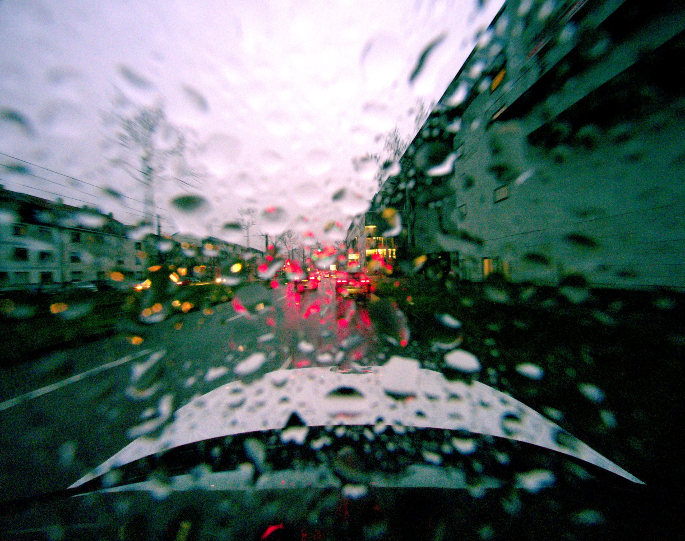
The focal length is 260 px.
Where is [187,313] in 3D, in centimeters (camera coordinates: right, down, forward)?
(-624, 172, 1002)

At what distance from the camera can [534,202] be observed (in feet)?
54.4

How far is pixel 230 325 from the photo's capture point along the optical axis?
7.69 metres

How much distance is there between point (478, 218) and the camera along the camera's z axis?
22.6 metres

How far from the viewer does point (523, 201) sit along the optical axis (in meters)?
17.4

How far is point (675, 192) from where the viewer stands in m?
9.90

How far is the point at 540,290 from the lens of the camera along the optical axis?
1389cm

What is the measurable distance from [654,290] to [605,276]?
2.35 metres

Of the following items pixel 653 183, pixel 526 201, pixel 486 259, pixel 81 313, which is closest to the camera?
pixel 81 313

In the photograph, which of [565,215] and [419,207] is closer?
[419,207]

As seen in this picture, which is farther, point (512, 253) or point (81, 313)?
point (512, 253)

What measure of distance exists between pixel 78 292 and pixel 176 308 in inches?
1194

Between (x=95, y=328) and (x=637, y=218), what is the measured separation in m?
19.9

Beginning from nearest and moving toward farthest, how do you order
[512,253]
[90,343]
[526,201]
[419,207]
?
1. [90,343]
2. [419,207]
3. [526,201]
4. [512,253]

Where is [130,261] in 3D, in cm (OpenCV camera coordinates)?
(-4293, -154, 5075)

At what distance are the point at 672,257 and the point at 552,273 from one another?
5496 mm

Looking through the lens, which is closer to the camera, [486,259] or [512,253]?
[512,253]

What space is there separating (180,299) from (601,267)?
72.1 ft

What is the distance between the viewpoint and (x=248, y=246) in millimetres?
22996

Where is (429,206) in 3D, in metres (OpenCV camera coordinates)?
(2.83, -2.12, 8.86)

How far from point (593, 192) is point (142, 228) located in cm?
2051

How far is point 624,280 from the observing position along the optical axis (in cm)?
1168

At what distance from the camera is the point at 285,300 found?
47.4 feet
